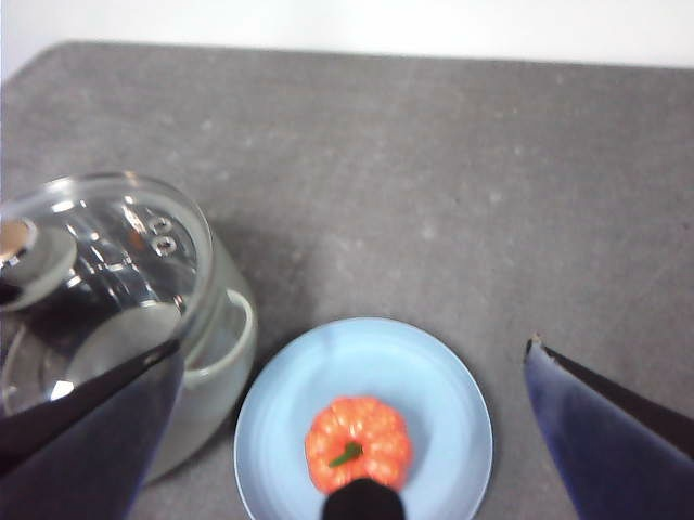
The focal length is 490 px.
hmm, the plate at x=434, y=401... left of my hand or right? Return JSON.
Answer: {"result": "right"}
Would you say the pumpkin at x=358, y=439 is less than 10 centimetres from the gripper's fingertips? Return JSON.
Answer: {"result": false}
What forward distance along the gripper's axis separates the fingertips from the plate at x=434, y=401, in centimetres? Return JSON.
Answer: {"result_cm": 22.2}
